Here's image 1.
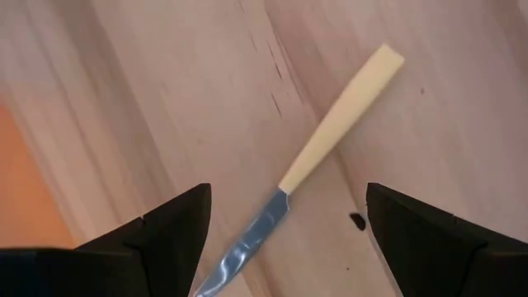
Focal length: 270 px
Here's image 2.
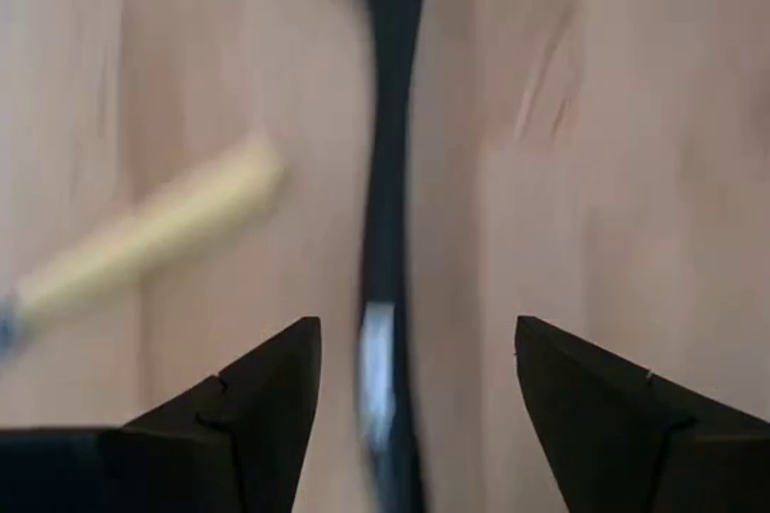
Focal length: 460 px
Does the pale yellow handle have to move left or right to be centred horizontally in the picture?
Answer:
right
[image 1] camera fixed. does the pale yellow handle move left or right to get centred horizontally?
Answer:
left
